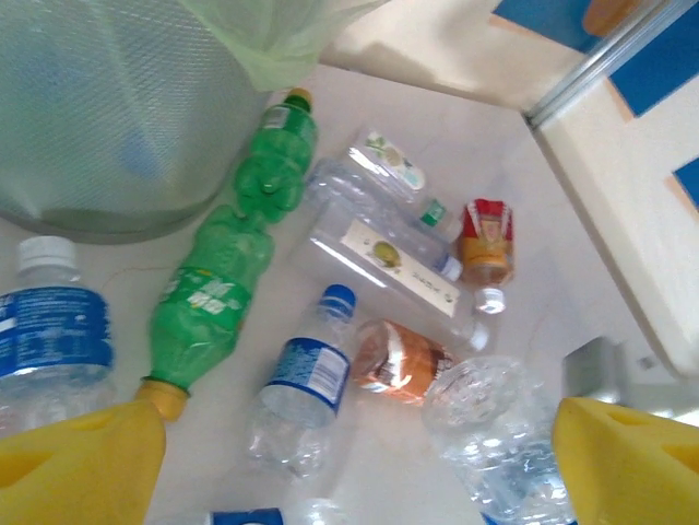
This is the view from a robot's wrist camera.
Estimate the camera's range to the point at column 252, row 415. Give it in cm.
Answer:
30.9 cm
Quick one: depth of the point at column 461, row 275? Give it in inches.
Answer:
19.3 in
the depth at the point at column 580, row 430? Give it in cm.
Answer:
8.3 cm
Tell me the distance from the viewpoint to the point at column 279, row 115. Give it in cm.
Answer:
40.2 cm
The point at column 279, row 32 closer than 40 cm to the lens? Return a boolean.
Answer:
true
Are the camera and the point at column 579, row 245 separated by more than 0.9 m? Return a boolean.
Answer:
false
